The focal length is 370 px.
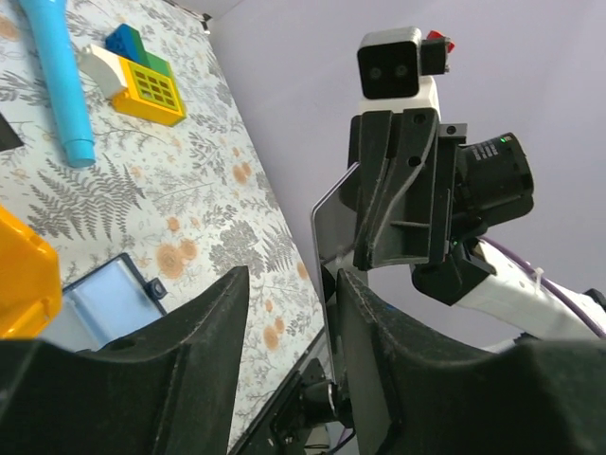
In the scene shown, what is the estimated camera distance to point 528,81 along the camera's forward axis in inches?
25.45

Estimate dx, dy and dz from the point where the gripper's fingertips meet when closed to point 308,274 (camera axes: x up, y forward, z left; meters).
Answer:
(-0.077, 0.657, -0.028)

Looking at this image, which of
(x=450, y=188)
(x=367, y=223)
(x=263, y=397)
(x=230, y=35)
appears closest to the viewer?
(x=367, y=223)

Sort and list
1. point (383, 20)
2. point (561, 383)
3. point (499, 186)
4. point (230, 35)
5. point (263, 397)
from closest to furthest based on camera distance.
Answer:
point (561, 383)
point (499, 186)
point (263, 397)
point (383, 20)
point (230, 35)

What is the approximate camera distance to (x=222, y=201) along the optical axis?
2.029ft

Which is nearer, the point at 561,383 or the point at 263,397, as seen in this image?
the point at 561,383

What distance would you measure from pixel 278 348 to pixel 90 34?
527mm

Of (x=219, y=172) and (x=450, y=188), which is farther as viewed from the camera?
(x=219, y=172)

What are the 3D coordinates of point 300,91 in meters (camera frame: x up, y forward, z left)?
(0.302, 0.803, -0.010)

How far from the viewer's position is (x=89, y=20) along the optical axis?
0.495m

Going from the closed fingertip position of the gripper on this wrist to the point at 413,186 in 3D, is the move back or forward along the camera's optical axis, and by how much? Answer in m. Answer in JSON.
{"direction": "forward", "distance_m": 0.095}

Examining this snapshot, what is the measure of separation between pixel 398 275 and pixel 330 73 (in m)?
0.453

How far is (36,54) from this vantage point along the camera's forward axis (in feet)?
1.316

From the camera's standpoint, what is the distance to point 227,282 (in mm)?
119

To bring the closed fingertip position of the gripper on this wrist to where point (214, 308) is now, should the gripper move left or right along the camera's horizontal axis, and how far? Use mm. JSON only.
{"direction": "left", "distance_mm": 19}

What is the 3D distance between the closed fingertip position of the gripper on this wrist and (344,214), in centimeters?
10.2

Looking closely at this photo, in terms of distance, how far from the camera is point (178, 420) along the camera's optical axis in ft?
0.201

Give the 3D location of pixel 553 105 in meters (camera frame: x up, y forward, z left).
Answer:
(0.217, 0.637, -0.447)

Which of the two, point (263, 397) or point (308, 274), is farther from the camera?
point (308, 274)

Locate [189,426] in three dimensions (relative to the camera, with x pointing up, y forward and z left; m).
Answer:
(-0.035, 0.066, 0.019)

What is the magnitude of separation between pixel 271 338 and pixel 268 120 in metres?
0.487

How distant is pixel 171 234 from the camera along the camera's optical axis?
19.13 inches

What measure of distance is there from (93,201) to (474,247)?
403 millimetres

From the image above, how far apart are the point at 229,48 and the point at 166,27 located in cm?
21.3

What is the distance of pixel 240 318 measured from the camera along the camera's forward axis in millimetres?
119

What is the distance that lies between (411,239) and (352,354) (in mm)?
152

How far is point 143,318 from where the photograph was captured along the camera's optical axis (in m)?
0.384
